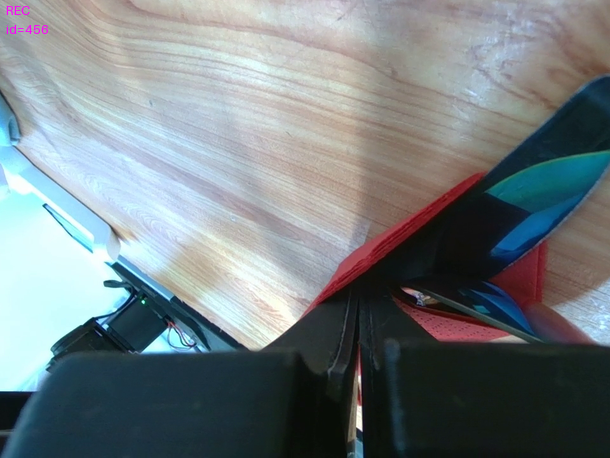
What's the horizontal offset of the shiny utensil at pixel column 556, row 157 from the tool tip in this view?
right: 39 millimetres
